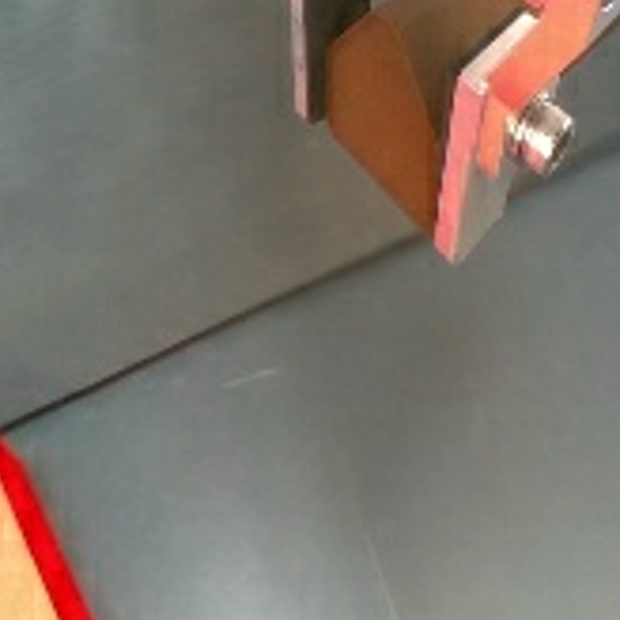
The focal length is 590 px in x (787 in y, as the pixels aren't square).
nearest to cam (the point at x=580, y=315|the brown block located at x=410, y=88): The brown block located at x=410, y=88.
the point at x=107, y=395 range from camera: 32.8 centimeters.
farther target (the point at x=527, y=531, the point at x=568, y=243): The point at x=568, y=243.
